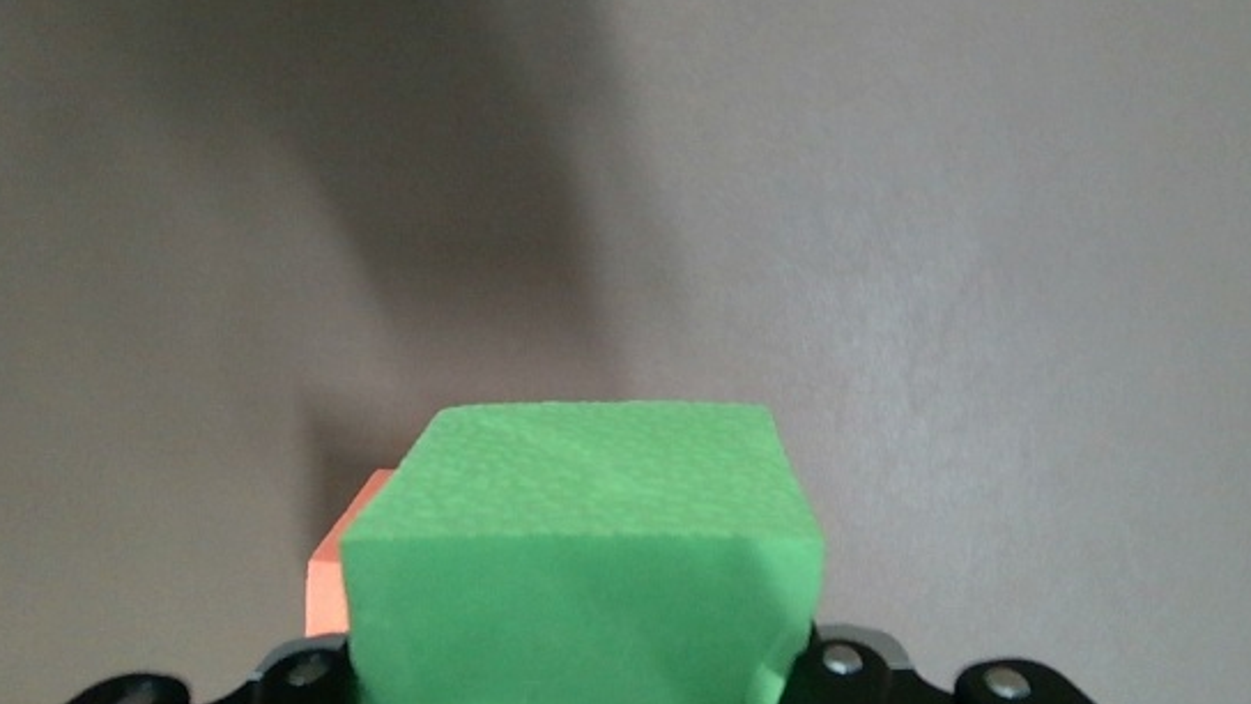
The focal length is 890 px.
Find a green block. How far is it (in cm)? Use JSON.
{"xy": [582, 580], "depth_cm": 10.9}
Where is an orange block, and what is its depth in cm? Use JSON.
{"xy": [325, 613], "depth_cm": 23.6}
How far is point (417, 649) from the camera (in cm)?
11.1
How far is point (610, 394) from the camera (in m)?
0.289
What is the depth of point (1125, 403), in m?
0.287
